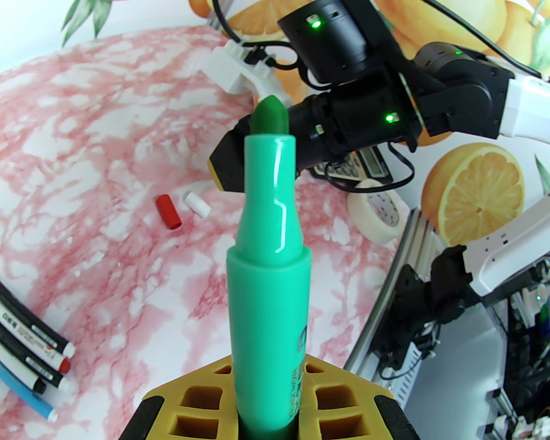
How far does point 230,226 sit from the slim green plastic marker pen at 267,240? A rough figure will do. Reply in plain English.
About 31 cm apart.
Is it the case that the slim green plastic marker pen at 267,240 lies farther from the camera than point 337,301? Answer yes or no.
No
For my depth test, please say which of point 341,334 and point 200,70 is the farther object. Reply in plain English.
Point 200,70 is the more distant one.
How far from the camera would you say point 230,226 is? A rough figure will do. Reply in plain English.
Estimated at 35 cm.
How far back from the lens is point 365,304? A rough figure will do. Reply in plain English.
I'd say 39 cm.
Find the distance between point 334,125 and the camera. A rough figure will do. Reply in plain English.
It's about 21 cm away.
